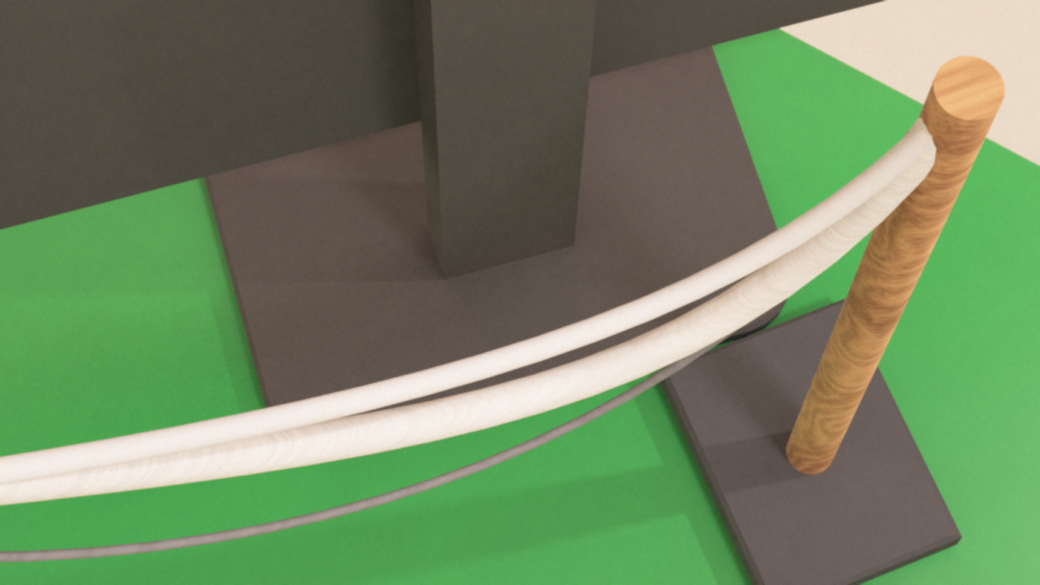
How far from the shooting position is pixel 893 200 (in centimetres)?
65.7

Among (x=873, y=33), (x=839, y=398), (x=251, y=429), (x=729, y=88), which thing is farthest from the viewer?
(x=873, y=33)

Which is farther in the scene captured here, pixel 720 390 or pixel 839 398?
pixel 720 390

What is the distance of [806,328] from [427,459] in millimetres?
160

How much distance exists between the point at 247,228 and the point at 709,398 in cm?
20.0

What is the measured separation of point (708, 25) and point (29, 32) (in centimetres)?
26.1

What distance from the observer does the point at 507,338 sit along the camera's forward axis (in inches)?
36.97

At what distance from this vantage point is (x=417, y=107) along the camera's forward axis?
0.85 meters

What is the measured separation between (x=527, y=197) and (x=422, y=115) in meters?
0.06

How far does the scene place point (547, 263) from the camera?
3.120 feet

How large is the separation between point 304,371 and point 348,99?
0.14 m

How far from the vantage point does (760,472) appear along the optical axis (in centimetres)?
91.5

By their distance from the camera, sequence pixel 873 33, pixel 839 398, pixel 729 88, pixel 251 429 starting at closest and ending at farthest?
pixel 251 429 → pixel 839 398 → pixel 729 88 → pixel 873 33

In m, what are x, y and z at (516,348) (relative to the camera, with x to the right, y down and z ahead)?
(-0.001, 0.016, 0.664)

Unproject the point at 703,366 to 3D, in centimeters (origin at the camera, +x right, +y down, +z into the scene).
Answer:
(7.3, 2.9, 93.1)

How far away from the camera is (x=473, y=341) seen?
93.8 cm

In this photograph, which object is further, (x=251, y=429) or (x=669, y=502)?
(x=669, y=502)

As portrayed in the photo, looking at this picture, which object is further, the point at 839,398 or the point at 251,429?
the point at 839,398

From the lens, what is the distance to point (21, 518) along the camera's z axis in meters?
0.92

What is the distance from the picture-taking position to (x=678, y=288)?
672mm

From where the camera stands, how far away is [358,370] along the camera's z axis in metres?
0.93

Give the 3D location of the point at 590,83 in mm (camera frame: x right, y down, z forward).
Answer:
(29, -87, 980)

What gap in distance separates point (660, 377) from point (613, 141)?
247 mm
